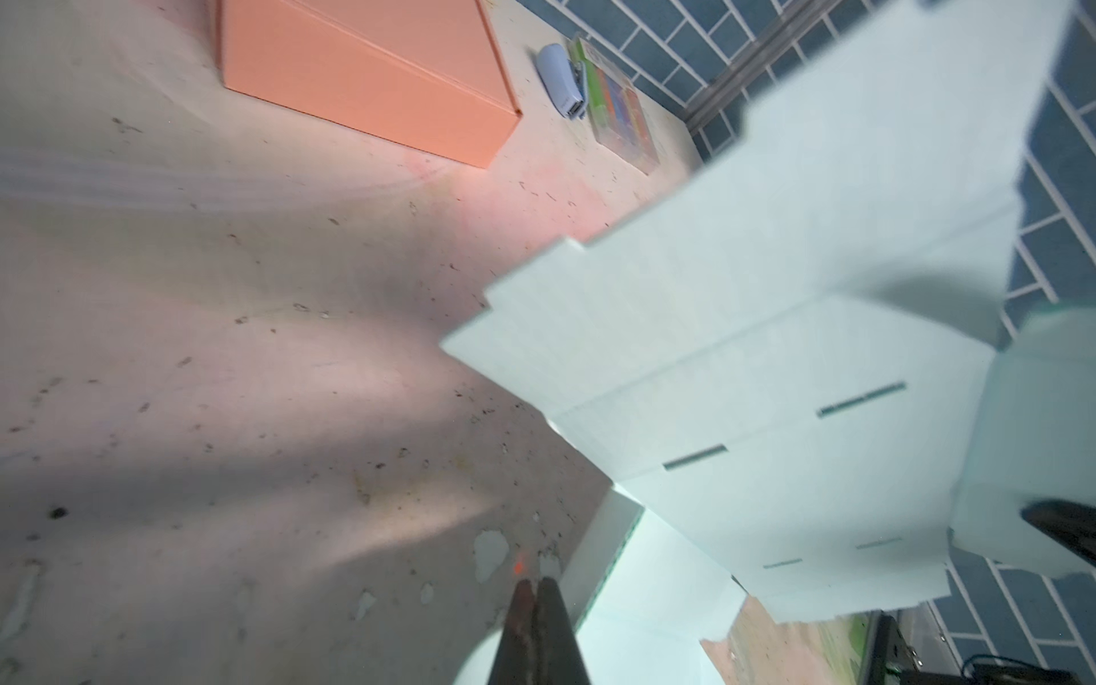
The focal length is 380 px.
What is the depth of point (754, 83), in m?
0.67
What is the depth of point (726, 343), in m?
0.08
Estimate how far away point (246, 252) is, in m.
0.16
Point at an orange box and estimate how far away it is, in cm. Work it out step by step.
Pixel: (397, 69)
Edge pixels: (224, 83), (510, 83)
Span in pixels = 510 − 224 = 286 px
Actual span ≈ 15.3 cm
Depth = focal length × actual span / span in pixels = 380 × 15.3 / 286 = 20.3 cm
